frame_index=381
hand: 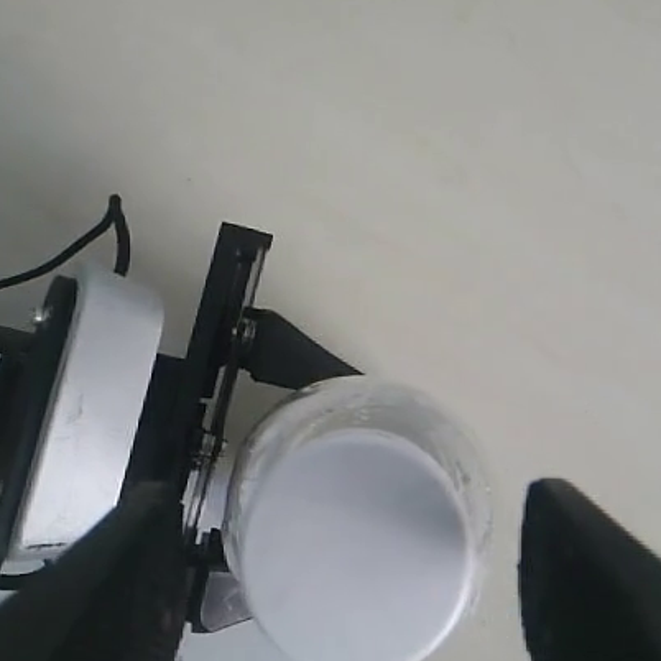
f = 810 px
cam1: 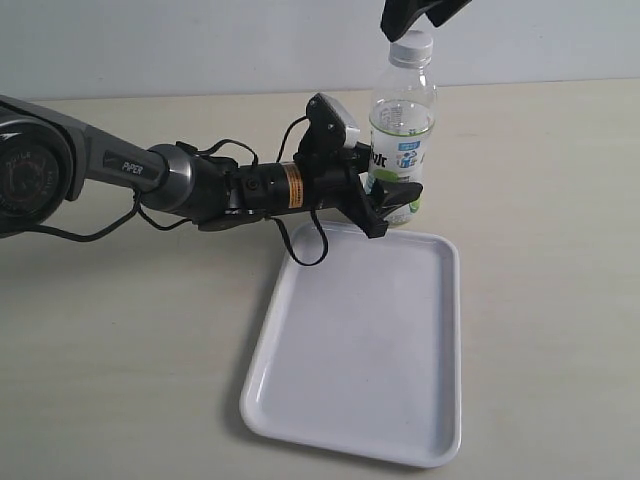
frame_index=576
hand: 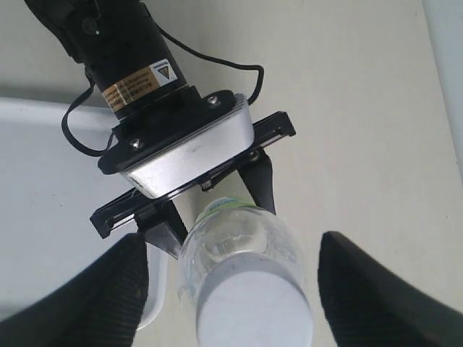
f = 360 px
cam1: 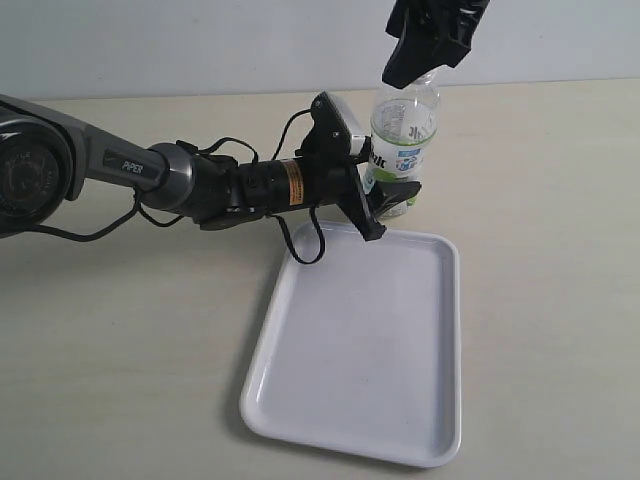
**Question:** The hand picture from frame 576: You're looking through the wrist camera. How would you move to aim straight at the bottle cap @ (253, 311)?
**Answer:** 0.6 cm right / 1.3 cm down

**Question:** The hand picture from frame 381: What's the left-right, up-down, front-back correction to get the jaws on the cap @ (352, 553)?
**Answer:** 0.1 cm left / 0.4 cm down / 0.3 cm forward

